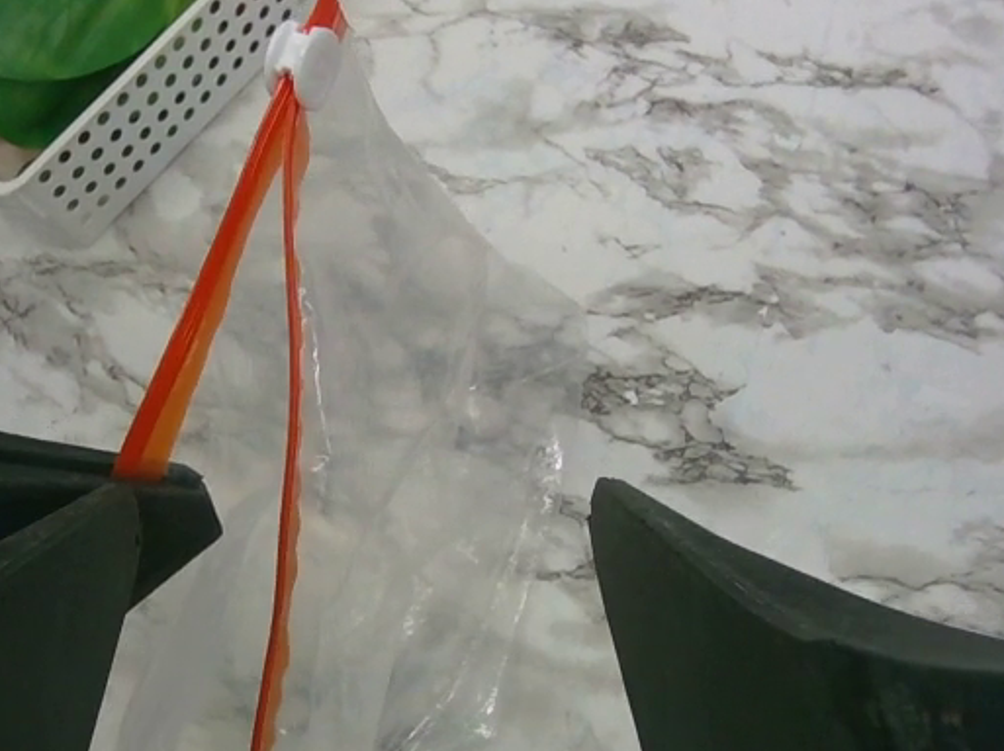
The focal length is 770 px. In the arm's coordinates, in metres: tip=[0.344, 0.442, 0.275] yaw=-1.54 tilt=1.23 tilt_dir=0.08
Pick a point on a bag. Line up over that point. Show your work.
Bag: at (384, 380)
Spot straight below the gripper: (454, 610)
Error right in the image ≈ -0.033 m
Error up in the image ≈ 0.123 m
Image right, in the arm's axes = (cos(yaw), sin(yaw)) = (cos(-1.54), sin(-1.54)) = (0.031, -1.000)
Image up, in the arm's axes = (-sin(yaw), cos(yaw)) = (1.000, 0.031)
Move = error right × image right + error up × image up = -0.033 × (0.031, -1.000) + 0.123 × (1.000, 0.031) = (0.122, 0.037) m
Goal = tip + move = (0.344, 0.442) + (0.122, 0.037) = (0.466, 0.479) m
Distance to move = √(0.122² + 0.037²) = 0.127 m
Lined up before the move (within 0.02 m)? 0.127 ≥ 0.02, so no
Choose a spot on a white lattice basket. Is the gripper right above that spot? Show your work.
White lattice basket: at (71, 188)
Spot straight below the gripper: (454, 610)
Error right in the image ≈ -0.201 m
Error up in the image ≈ 0.228 m
Image right, in the arm's axes = (cos(yaw), sin(yaw)) = (cos(-1.54), sin(-1.54)) = (0.031, -1.000)
Image up, in the arm's axes = (-sin(yaw), cos(yaw)) = (1.000, 0.031)
Move = error right × image right + error up × image up = -0.201 × (0.031, -1.000) + 0.228 × (1.000, 0.031) = (0.222, 0.208) m
Goal = tip + move = (0.344, 0.442) + (0.222, 0.208) = (0.566, 0.650) m
Distance to move = √(0.222² + 0.208²) = 0.304 m
Lined up (within 0.02 m)? 0.304 ≥ 0.02, so no
